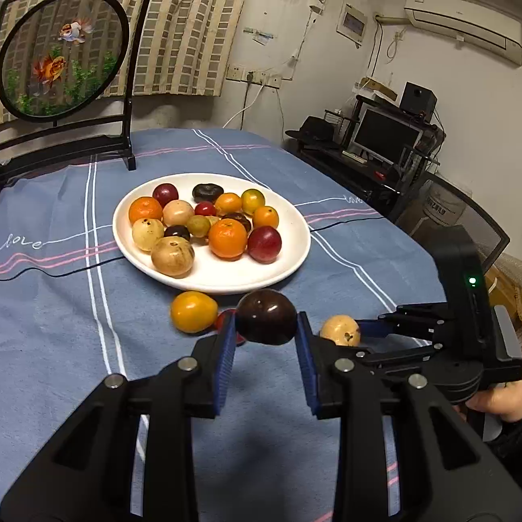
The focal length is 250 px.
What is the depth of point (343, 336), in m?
0.203
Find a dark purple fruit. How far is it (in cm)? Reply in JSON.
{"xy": [265, 316], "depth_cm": 10.6}
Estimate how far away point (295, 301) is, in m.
0.263
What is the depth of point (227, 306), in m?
0.240
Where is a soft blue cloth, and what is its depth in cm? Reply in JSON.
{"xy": [372, 270], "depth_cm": 33.3}
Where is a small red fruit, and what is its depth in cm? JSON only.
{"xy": [265, 243], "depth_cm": 27.9}
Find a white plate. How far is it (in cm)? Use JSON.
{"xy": [212, 274], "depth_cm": 26.5}
